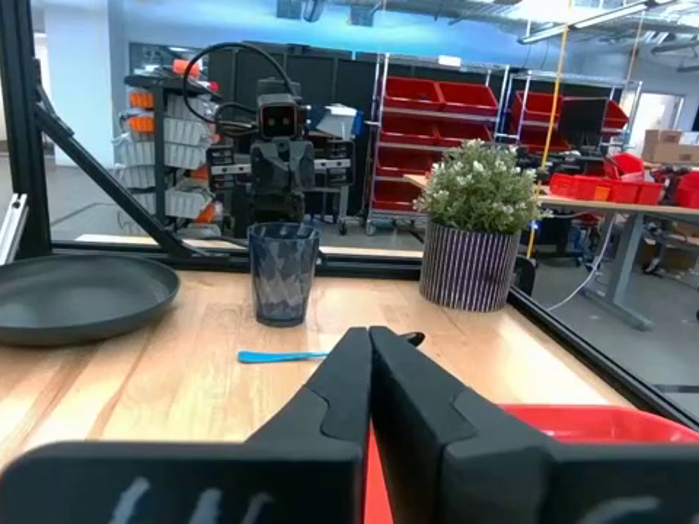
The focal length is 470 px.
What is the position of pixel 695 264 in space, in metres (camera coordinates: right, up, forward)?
(2.720, -0.018, 3.858)

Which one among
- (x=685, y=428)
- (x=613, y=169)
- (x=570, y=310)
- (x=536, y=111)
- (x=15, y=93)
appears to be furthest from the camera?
(x=536, y=111)

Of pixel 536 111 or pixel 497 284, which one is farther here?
pixel 536 111

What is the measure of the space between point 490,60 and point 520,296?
470.6cm

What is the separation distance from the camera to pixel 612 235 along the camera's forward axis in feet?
11.294

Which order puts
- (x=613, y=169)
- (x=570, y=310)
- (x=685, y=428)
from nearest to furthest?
(x=685, y=428) < (x=613, y=169) < (x=570, y=310)

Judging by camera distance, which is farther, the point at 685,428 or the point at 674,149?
the point at 674,149

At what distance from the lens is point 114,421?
1.198ft

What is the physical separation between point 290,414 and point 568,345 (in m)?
0.596

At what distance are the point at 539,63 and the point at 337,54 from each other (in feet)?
6.913

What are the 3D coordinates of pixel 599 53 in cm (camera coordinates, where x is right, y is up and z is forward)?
(246.8, 207.5, 479.9)

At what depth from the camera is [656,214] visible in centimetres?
256.1

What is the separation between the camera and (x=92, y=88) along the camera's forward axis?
432.1 centimetres

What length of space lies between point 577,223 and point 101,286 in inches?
155.98

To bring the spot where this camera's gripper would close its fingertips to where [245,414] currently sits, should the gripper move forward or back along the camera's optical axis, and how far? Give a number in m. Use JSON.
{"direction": "forward", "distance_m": 0.287}

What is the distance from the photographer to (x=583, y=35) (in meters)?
4.762

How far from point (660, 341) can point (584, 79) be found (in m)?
2.828

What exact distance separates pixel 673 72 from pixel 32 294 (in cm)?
587.5

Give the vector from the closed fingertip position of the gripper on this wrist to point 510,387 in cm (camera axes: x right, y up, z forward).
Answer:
(15.9, -11.0, 37.9)

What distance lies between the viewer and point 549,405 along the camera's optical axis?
0.421 m

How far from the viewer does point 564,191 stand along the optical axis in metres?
2.688

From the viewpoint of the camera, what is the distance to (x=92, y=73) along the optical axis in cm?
429.9

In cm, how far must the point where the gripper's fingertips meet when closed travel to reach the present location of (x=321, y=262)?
66.0

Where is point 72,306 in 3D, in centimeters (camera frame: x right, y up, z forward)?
(-34.1, -5.5, 55.3)

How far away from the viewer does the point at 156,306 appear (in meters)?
0.509

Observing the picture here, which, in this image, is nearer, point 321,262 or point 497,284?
point 497,284

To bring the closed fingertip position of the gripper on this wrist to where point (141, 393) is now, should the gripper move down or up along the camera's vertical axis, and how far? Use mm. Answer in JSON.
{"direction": "down", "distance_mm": 99}
